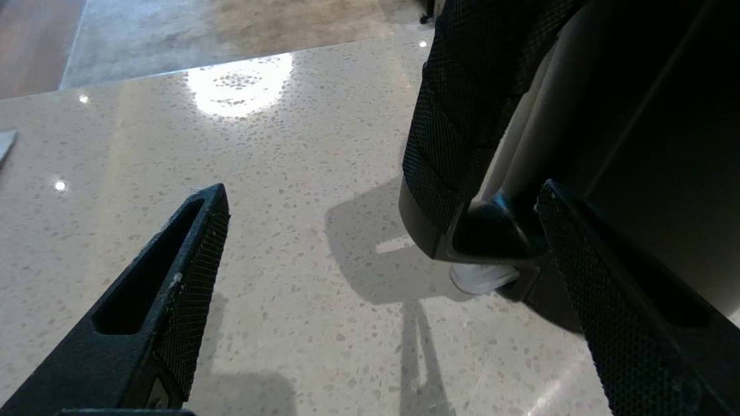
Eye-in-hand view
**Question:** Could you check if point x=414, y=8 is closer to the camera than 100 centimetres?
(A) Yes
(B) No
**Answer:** B

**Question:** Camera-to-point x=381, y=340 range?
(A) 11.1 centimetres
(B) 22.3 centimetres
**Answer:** B

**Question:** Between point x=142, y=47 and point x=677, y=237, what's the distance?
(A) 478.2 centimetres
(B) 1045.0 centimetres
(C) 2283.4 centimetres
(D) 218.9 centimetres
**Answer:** D

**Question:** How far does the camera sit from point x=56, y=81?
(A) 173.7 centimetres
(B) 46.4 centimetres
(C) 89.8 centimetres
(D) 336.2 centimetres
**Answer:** A

